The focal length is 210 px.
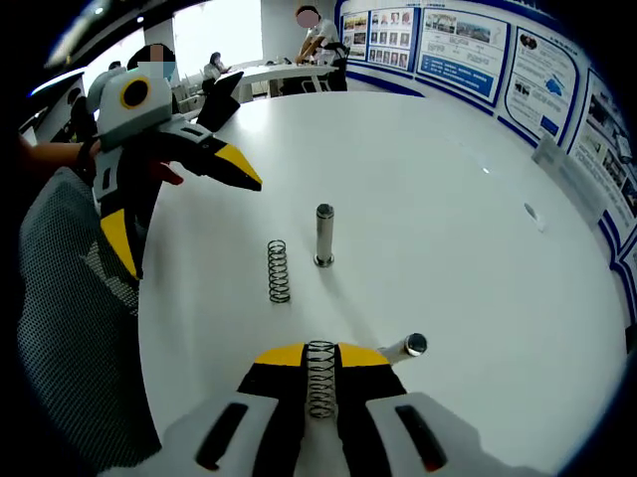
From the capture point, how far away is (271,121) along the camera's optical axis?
38.7 centimetres

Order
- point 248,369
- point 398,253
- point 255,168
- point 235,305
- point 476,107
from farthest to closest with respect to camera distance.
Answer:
1. point 476,107
2. point 255,168
3. point 398,253
4. point 235,305
5. point 248,369

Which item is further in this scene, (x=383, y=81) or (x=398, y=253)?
(x=383, y=81)

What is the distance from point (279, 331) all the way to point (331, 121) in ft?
1.320

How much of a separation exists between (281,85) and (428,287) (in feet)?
9.340

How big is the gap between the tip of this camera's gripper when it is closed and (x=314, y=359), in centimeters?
1.8

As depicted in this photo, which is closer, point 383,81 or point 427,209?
point 427,209

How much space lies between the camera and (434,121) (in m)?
0.459

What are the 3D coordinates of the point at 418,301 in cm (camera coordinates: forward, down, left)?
(15.5, 4.6, -7.9)

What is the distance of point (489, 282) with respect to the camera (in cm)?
16.3

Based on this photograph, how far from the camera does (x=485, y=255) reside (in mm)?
183

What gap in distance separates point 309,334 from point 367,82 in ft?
13.046

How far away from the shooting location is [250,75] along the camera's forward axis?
1.355m

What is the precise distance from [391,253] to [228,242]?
0.505ft

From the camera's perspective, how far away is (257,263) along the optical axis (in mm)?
176

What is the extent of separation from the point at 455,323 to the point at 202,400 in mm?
208

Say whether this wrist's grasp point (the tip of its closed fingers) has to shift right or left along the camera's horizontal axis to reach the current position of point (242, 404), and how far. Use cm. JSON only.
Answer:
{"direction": "left", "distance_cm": 3.0}

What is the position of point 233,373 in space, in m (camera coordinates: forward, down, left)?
(0.119, 0.090, 0.063)

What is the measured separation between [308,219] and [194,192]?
16.8 centimetres

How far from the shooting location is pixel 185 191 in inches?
9.55

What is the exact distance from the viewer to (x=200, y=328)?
0.137m

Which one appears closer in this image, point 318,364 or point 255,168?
point 318,364

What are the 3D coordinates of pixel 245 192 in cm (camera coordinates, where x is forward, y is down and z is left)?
(23.5, -6.5, 9.3)

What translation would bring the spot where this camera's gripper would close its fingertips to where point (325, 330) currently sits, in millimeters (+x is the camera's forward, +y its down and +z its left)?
(17, -1, 1)

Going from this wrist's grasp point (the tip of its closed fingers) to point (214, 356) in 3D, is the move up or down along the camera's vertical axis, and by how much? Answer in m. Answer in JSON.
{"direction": "down", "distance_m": 0.020}

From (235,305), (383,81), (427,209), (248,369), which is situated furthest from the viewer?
(383,81)

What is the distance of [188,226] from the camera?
7.98 inches
